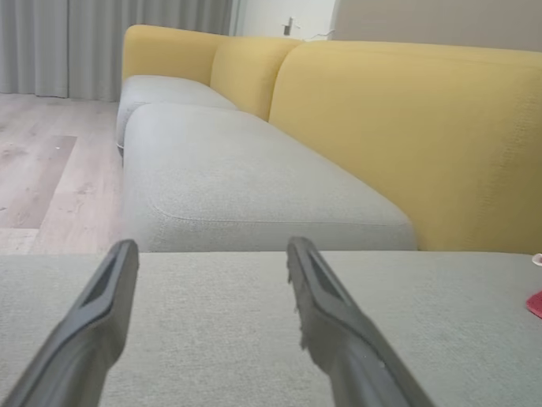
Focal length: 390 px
What's the depth of the yellow backrest at (446, 137) in this frame? Answer: roughly 2.8 feet
how far is it the surface at (47, 64) to the yellow backrest at (446, 137) Answer: roughly 11.4 feet
Any idea how far the surface at (433, 127) is from the surface at (167, 40)? Answer: roughly 7.7 feet
